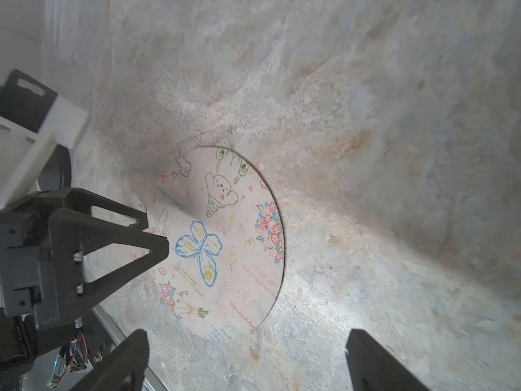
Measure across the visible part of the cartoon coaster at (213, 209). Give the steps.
Real size ~ 17.8 cm
Opposite edges: (209, 147), (225, 340)
Apparent size = sqrt((225 - 209)**2 + (340 - 147)**2) = 194 px
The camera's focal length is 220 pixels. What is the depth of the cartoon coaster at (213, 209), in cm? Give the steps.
Depth = focal length * real size / apparent size = 220 * 17.8 / 194 = 20.2 cm
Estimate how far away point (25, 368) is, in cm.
31.9
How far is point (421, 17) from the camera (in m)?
0.124
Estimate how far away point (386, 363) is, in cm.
7.1
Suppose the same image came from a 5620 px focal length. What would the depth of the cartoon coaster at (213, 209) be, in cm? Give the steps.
Depth = focal length * real size / apparent size = 5620 * 17.8 / 194 = 515.6 cm
